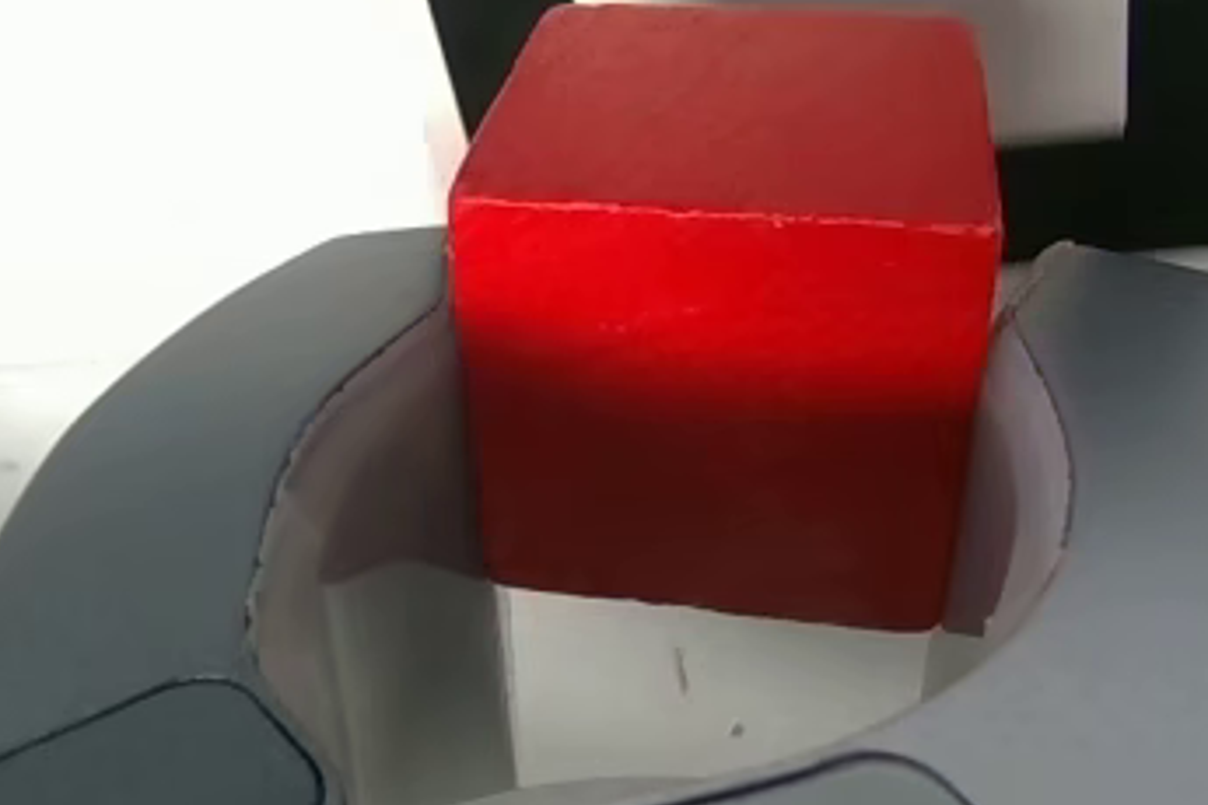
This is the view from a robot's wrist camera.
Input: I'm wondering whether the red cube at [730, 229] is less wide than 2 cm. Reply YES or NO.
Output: NO
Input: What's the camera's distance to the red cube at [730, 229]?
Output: 9.6 cm
